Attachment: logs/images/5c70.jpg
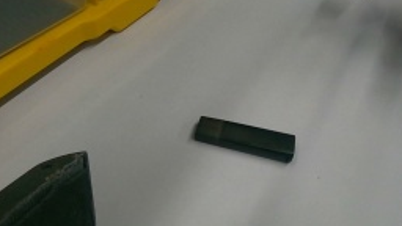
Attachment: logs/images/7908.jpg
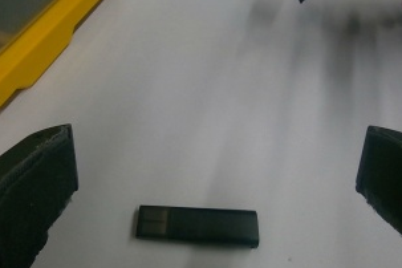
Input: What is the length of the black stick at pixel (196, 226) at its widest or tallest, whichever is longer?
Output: approx. 0.060 m
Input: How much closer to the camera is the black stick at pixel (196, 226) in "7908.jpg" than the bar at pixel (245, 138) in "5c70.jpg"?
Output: 0.064 m
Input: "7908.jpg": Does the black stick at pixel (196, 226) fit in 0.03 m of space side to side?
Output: yes
